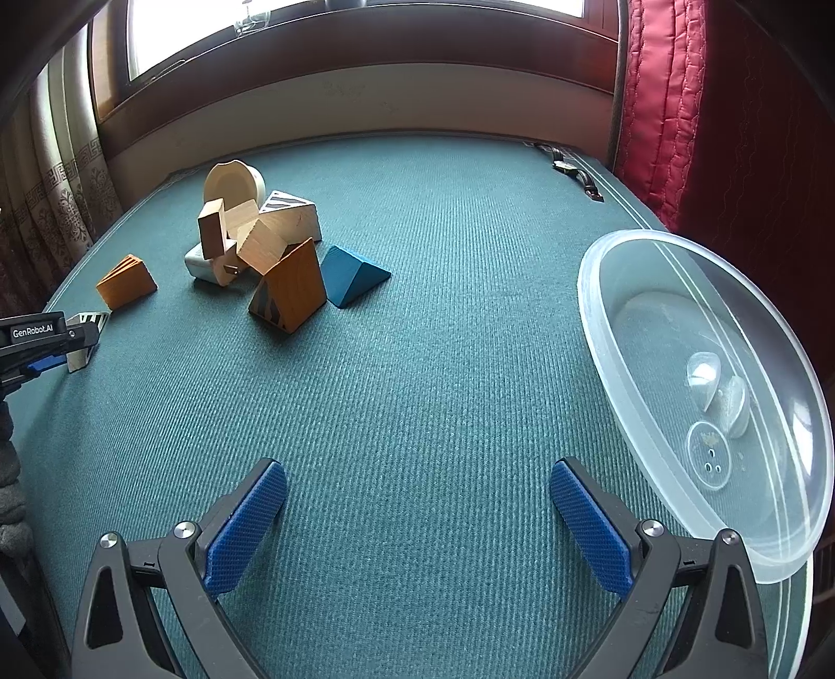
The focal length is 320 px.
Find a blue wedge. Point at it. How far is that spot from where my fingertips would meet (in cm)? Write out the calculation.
Where the fingertips would meet: at (421, 455), depth ≈ 12.9 cm
Blue wedge: at (349, 273), depth ≈ 16.2 cm
Forward = object depth - fingertip depth = 16.2 - 12.9 = 3.3 cm
Right of the fingertips ≈ -3.8 cm
Down from the fingertips ≈ -8.5 cm
Total distance = sqrt(forward^2 + right^2 + down^2) = sqrt(3.3^2 + (-3.8)^2 + (-8.5)^2) = 9.9 cm
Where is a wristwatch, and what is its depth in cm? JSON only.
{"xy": [571, 169], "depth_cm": 29.7}
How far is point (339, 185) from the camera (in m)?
0.270
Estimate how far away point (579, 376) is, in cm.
13.9
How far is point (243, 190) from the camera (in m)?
0.205
